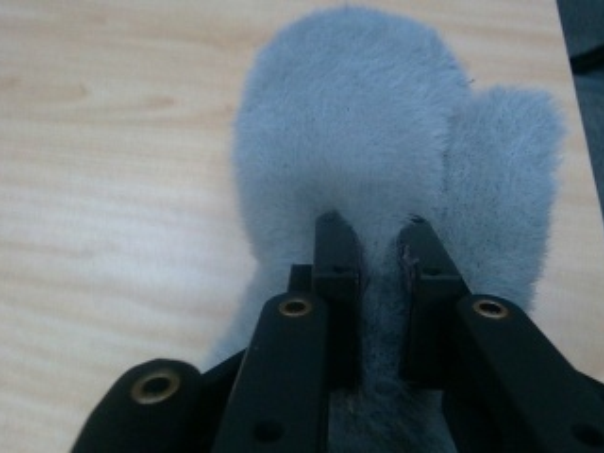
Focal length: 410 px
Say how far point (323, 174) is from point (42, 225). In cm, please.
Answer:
Roughly 14.9 cm in a straight line.
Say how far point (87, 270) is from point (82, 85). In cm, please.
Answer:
Roughly 11.9 cm in a straight line.
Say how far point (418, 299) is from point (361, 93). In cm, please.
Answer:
Roughly 6.5 cm in a straight line.
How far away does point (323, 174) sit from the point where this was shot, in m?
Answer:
Around 0.113 m.
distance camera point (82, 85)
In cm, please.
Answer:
About 24.0 cm from the camera.
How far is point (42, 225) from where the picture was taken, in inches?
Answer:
7.6 in or so.
